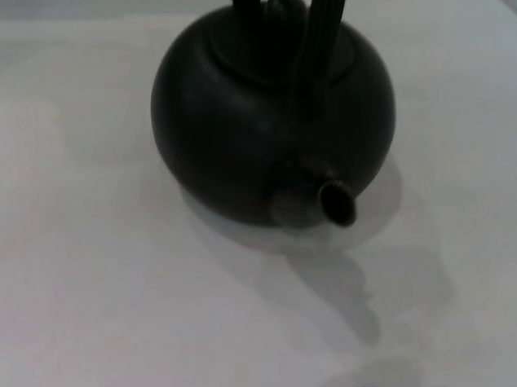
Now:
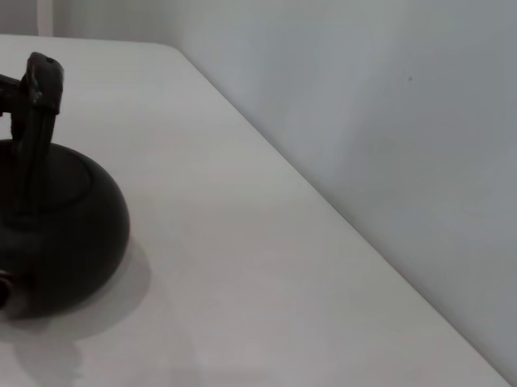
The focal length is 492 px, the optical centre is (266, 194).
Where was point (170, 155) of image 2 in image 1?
[389, 30]
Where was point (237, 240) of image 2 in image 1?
[489, 143]
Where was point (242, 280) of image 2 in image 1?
[502, 197]
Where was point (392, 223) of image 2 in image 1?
out of view
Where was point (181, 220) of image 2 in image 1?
[413, 113]
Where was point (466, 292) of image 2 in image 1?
out of view
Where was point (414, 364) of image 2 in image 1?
out of view
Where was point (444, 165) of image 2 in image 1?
out of view
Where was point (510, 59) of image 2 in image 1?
out of view
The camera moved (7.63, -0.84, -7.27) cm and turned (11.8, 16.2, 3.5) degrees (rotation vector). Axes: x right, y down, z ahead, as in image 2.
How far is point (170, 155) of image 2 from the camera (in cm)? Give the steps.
Same point in image 1: (389, 30)
Lens distortion: small
Without the rotation = (389, 30) rotated by (-11.8, -16.2, -3.5) degrees = (238, 138)
Parallax in x = 238 − 170 = 68 px
Pixels from centre = 238 − 266 = -28 px
Depth = (focal length × move right − pixels from centre × move ahead) ÷ parallax = (492 × 7.63 − (-28) × (-7.27)) ÷ 68 = (3753.96 − 203.56) ÷ 68 = 3550.4 ÷ 68 = 52.2 cm
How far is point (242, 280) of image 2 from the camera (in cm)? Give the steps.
Same point in image 1: (502, 197)
Lens distortion: small
Without the rotation = (502, 197) rotated by (-11.8, -16.2, -3.5) degrees = (353, 286)
Parallax in x = 353 − 242 = 111 px
Pixels from centre = 353 − 266 = 87 px
Depth = (focal length × move right − pixels from centre × move ahead) ÷ parallax = (492 × 7.63 − 87 × (-7.27)) ÷ 111 = (3753.96 − (-632.49)) ÷ 111 = 4386.45 ÷ 111 = 39.5 cm
